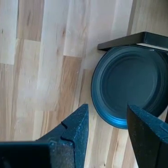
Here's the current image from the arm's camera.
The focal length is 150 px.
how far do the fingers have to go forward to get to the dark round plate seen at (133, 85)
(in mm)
Close to 229mm.
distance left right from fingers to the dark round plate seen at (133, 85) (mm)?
Approximately 77mm to the right.
